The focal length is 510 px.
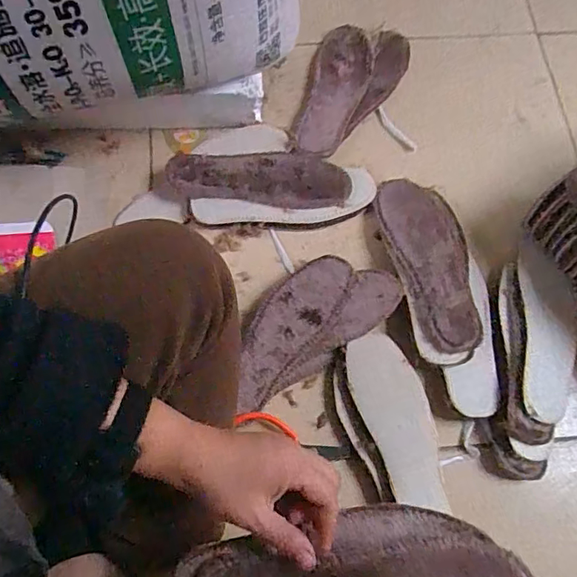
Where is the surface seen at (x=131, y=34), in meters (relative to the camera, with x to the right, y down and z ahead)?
(-0.162, -0.257, 0.512)

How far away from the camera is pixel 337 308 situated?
626 mm

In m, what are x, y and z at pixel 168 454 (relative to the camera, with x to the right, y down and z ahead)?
(-0.084, 0.116, 0.340)

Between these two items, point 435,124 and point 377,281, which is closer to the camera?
point 377,281

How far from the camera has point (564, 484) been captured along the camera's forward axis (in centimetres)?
61.0

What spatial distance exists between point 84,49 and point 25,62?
5.9 centimetres

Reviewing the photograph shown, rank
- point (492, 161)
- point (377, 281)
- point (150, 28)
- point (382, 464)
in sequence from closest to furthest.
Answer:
point (150, 28), point (382, 464), point (377, 281), point (492, 161)

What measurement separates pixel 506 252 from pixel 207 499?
1.723 ft

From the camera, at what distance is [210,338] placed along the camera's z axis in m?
0.437

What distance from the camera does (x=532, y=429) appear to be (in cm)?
59.6

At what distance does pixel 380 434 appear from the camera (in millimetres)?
580

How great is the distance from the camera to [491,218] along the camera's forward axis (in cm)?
72.4

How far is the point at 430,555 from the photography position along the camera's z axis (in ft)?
1.212

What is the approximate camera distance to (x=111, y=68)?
0.531 meters

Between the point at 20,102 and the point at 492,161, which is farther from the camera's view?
the point at 492,161

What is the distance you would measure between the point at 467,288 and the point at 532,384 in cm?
13.0

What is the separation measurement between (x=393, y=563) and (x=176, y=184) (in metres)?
0.510

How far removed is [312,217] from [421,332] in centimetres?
20.7

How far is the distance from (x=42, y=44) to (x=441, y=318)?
1.717 ft

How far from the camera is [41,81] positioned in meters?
0.516

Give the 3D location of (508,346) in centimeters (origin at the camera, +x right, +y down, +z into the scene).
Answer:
(26.1, 7.1, 63.6)

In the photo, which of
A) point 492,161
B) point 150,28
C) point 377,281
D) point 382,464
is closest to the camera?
point 150,28

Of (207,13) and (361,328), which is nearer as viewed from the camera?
(207,13)
